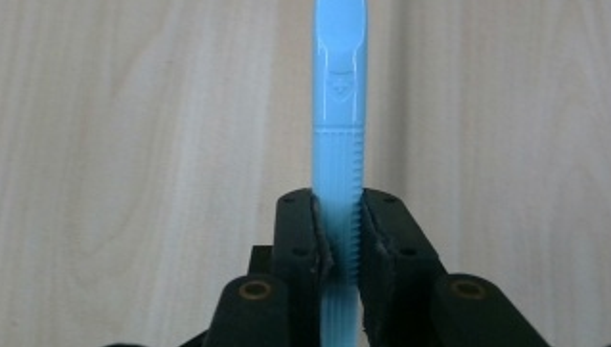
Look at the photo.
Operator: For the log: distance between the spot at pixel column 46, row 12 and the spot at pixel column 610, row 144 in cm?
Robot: 25.4 centimeters
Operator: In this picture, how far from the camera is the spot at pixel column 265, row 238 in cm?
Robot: 16.6 centimeters
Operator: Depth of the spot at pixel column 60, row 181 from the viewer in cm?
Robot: 17.6 centimeters
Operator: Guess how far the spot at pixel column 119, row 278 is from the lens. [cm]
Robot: 16.5 centimeters
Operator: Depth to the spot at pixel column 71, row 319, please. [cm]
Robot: 16.2 centimeters
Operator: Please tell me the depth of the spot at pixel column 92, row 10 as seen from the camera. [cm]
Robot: 19.5 centimeters
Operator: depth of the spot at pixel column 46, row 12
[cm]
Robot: 19.6 centimeters
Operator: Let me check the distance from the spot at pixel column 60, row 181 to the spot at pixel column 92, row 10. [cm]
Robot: 8.1 centimeters
